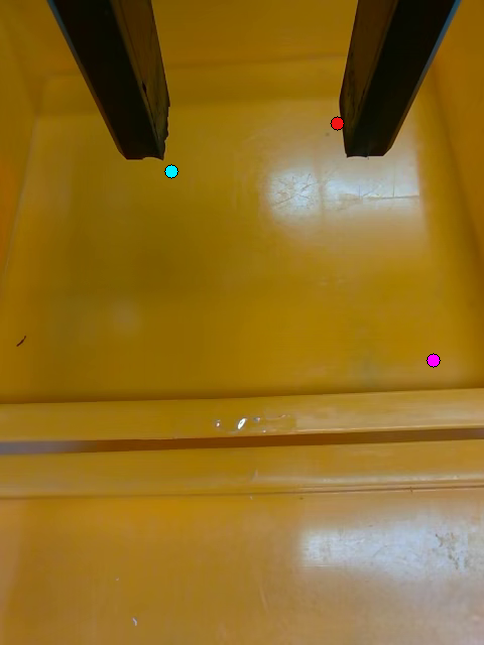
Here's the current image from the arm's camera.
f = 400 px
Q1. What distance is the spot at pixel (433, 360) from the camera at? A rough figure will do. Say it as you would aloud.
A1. Twenty-two centimetres.

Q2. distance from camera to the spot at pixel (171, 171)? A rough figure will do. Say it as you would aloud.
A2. Twenty-seven centimetres.

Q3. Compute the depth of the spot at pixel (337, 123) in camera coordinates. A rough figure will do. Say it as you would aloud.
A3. Twenty-eight centimetres.

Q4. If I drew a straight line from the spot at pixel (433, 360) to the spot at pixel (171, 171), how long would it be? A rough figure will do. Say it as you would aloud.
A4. Twenty-one centimetres.

